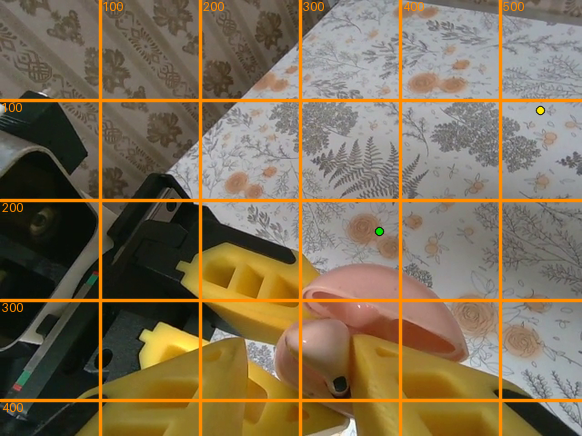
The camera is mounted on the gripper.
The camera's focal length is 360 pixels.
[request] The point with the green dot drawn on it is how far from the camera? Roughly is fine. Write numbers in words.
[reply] forty-one centimetres
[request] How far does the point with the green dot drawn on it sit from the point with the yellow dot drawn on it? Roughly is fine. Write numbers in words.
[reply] twenty-four centimetres
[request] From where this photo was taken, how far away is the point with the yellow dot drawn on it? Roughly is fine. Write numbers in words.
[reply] forty-one centimetres
